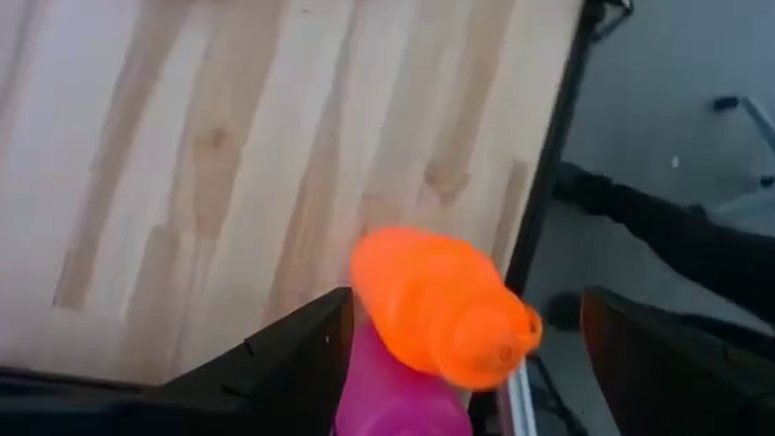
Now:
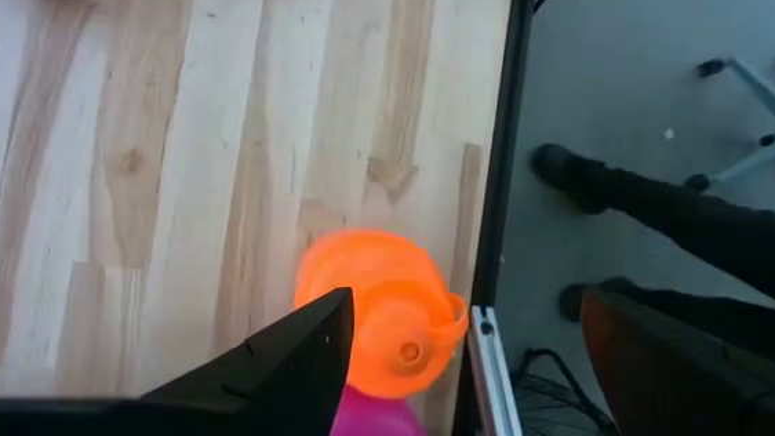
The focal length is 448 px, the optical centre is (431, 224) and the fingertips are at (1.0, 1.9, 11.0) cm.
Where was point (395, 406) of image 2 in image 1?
[445, 392]
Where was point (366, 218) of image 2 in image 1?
[418, 217]
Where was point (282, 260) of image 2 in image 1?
[338, 245]
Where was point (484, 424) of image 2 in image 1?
[502, 419]
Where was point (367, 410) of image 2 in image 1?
[420, 393]
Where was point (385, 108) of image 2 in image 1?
[449, 117]
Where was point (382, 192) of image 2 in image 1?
[436, 195]
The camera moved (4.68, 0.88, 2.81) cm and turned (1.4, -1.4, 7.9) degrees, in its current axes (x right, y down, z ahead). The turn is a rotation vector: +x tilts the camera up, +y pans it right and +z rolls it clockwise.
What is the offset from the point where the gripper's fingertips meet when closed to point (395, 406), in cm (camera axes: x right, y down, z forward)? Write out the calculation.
In image 1: (445, 392)
Lens distortion: small
Without the rotation = (445, 392) rotated by (-1.4, 1.4, -7.9) degrees = (480, 401)
Disparity in x = 480 − 395 = 85 px
Pixels from centre = 480 − 431 = 49 px
Depth = (focal length × move right − pixels from centre × move ahead) ÷ disparity = (448 × 4.68 − 49 × 2.81) ÷ 85 = (2096.64 − 137.69) ÷ 85 = 1958.95 ÷ 85 = 23.0 cm
Right of the camera = (x − centre x) × depth ÷ focal length = (395 − 431) × 23.0 ÷ 448 = -1.8 cm
Down from the camera = (y − centre y) × depth ÷ focal length = (406 − 224) × 23.0 ÷ 448 = 9.3 cm
From the fingertips = (right, down, depth) − fingertips = (-1.8, 9.3, 23.0) − (1.0, 1.9, 11.0) = (-2.8, 7.4, 12.0) cm
Between the fingers? no
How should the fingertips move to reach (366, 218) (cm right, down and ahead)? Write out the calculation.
In image 1: (418, 217)
Lens distortion: small
Without the rotation = (418, 217) rotated by (-1.4, 1.4, -7.9) degrees = (429, 229)
Disparity in x = 429 − 366 = 63 px
Pixels from centre = 429 − 431 = -2 px
Depth = (focal length × move right − pixels from centre × move ahead) ÷ disparity = (448 × 4.68 − (-2) × 2.81) ÷ 63 = (2096.64 − (-5.62)) ÷ 63 = 2102.26 ÷ 63 = 33.4 cm
Right of the camera = (x − centre x) × depth ÷ focal length = (366 − 431) × 33.4 ÷ 448 = -4.8 cm
Down from the camera = (y − centre y) × depth ÷ focal length = (218 − 224) × 33.4 ÷ 448 = -0.4 cm
From the fingertips = (right, down, depth) − fingertips = (-4.8, -0.4, 33.4) − (1.0, 1.9, 11.0) = (-5.8, -2.3, 22.4) cm
Between the fingers? no
